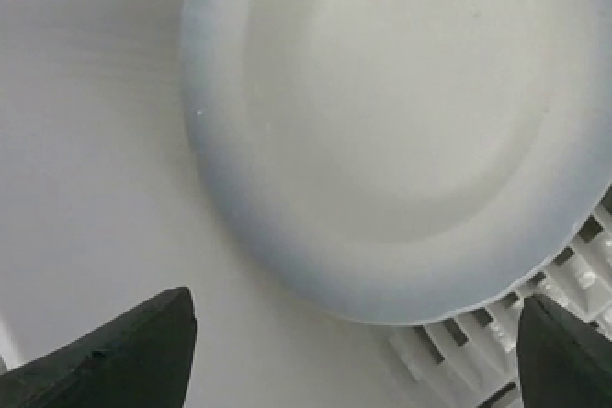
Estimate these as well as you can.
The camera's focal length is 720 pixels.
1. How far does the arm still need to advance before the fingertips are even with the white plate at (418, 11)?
188 mm along the approach axis.
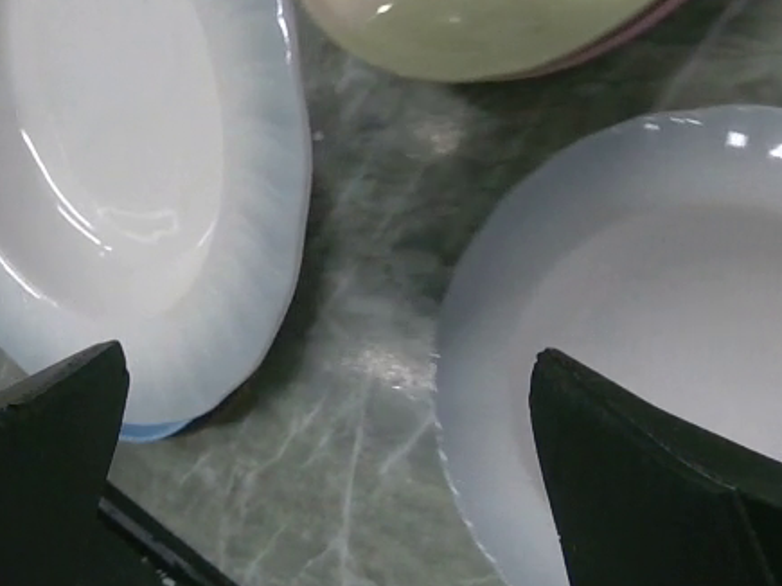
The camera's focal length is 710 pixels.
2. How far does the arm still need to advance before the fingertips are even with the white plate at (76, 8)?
122 mm along the approach axis.
